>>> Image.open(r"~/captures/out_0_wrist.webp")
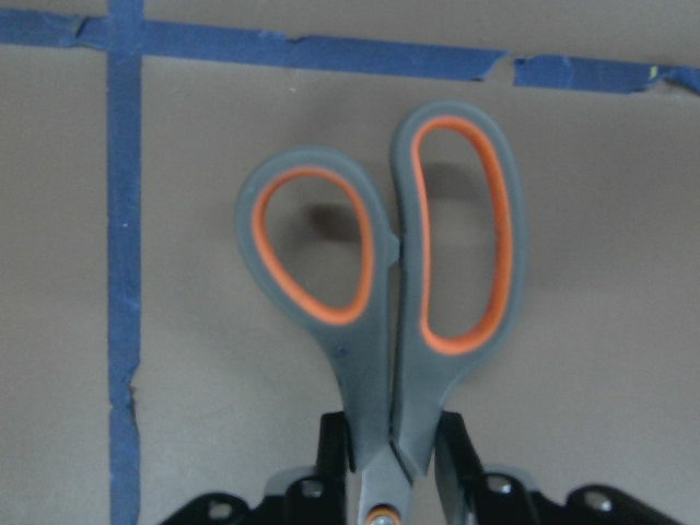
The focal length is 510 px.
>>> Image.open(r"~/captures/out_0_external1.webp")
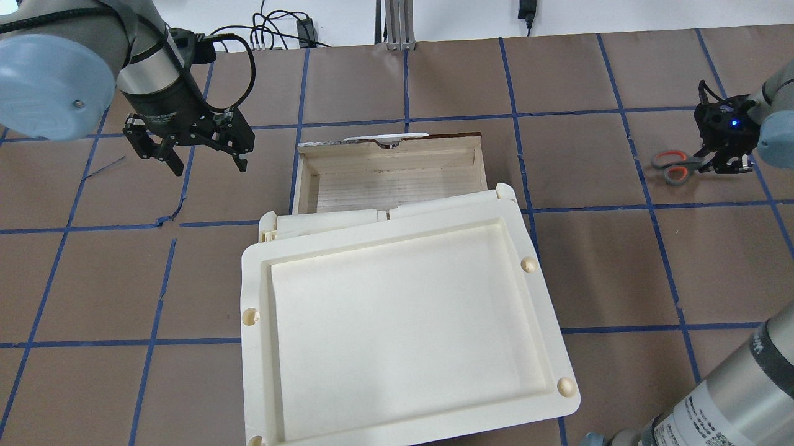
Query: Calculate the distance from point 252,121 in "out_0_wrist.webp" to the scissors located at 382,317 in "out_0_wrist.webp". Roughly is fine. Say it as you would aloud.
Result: seventy-three millimetres
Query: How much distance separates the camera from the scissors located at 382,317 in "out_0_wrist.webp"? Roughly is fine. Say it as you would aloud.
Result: one hundred thirty-four millimetres
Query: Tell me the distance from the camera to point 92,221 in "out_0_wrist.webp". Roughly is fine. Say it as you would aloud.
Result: one hundred fifty-eight millimetres
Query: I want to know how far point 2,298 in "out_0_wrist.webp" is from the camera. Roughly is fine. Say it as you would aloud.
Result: one hundred sixty millimetres
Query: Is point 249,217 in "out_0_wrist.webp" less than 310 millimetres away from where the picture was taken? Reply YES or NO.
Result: YES
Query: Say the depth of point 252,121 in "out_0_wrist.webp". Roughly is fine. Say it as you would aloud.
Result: one hundred fifty-seven millimetres
